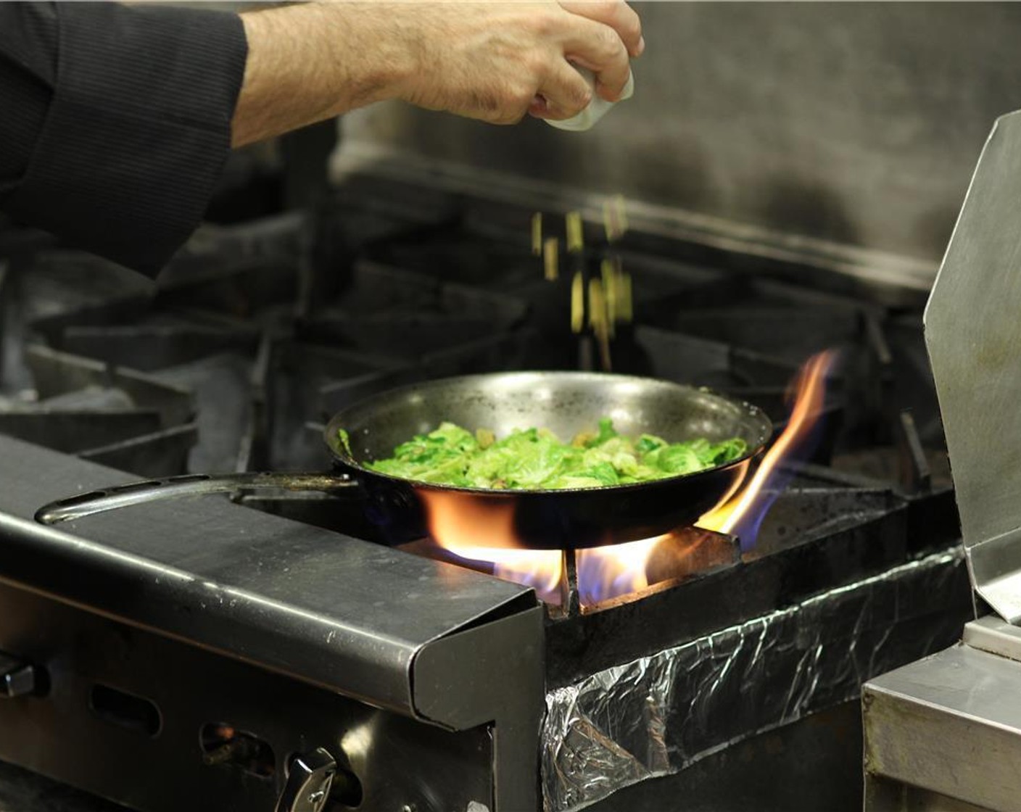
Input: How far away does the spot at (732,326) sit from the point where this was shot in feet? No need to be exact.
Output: It's 7 ft away.
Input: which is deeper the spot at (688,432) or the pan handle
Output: The spot at (688,432) is further.
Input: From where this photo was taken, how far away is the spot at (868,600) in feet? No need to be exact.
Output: The depth is 5 ft.
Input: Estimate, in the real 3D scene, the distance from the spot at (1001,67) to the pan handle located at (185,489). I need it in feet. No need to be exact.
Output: Best guess: 3 ft.
